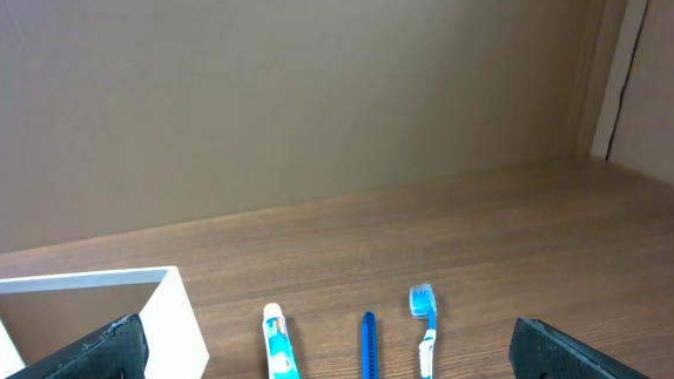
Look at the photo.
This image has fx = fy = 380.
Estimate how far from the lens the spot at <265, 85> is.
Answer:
550mm
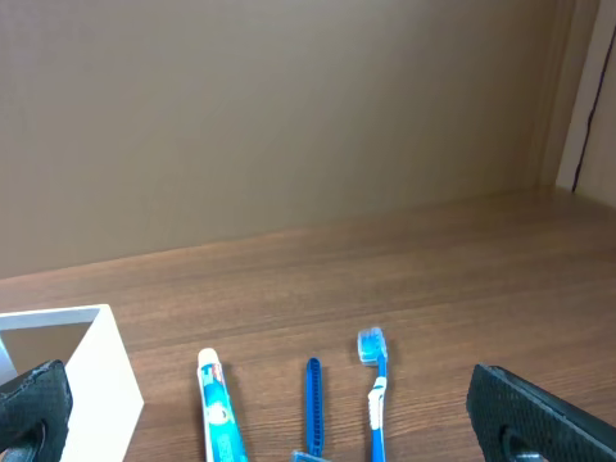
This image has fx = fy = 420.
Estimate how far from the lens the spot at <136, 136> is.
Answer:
533mm
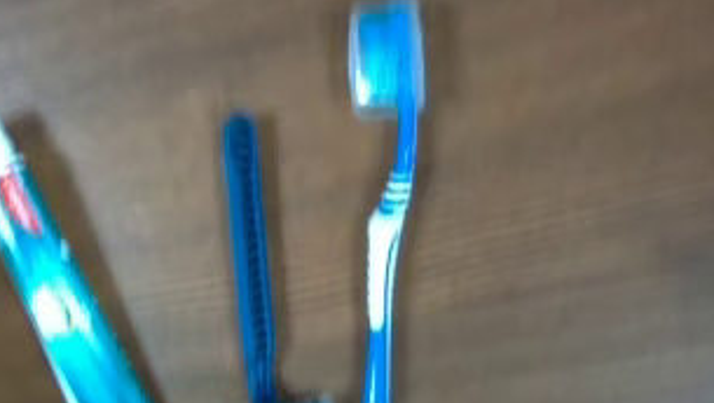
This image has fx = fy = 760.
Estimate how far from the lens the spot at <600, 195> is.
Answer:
267mm
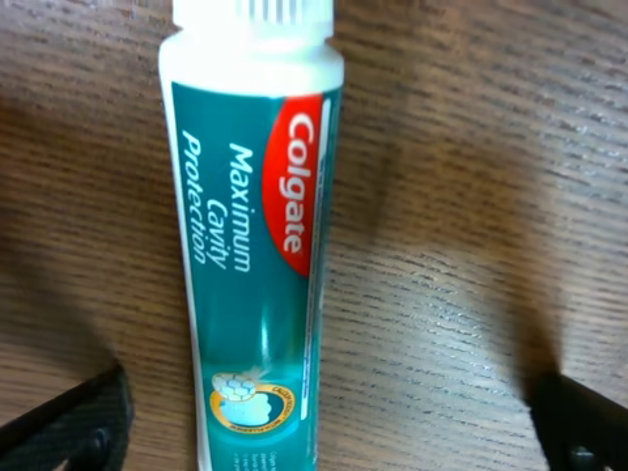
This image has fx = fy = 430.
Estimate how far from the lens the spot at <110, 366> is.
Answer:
96mm
